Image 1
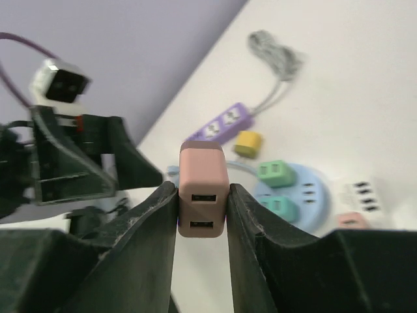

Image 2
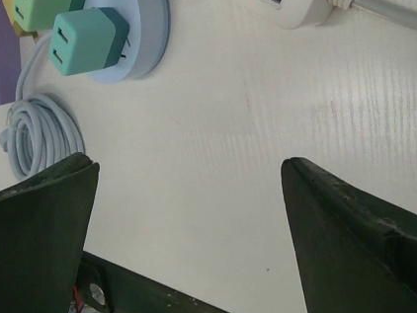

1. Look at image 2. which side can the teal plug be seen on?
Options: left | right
left
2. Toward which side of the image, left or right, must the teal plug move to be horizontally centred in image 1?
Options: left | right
left
